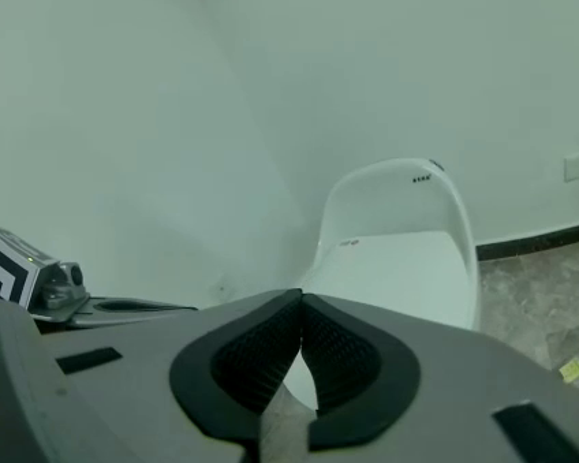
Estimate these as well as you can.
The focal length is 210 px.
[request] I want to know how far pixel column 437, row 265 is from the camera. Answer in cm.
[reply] ~33.7 cm
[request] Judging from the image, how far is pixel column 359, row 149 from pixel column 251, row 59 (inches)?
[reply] ~25.2 in
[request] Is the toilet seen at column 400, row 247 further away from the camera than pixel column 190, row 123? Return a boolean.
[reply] false
